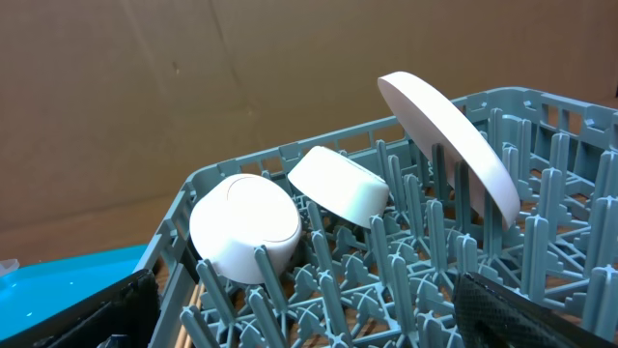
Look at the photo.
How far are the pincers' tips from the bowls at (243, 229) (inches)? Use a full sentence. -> Distance from the claw tips to the bowls at (243, 229) is estimated at 8.1 in.
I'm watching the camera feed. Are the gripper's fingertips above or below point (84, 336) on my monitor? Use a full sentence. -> The gripper's fingertips appear above point (84, 336) in the picture.
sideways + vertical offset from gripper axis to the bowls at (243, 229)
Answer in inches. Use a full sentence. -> It's 2.3 in left and 3.8 in down in the gripper's frame.
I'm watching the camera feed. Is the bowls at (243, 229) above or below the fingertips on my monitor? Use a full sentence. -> The bowls at (243, 229) appears above the fingertips in the picture.
